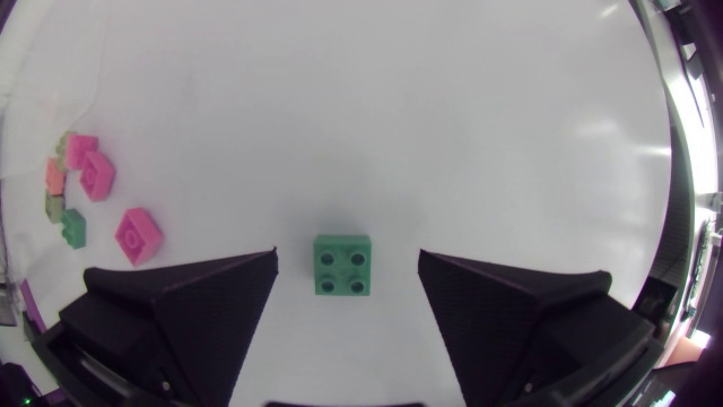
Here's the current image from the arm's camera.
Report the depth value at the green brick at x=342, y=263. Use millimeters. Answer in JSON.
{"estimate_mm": 134}
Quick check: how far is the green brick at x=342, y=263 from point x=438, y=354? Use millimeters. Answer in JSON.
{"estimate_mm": 115}
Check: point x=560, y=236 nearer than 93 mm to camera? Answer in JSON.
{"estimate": false}
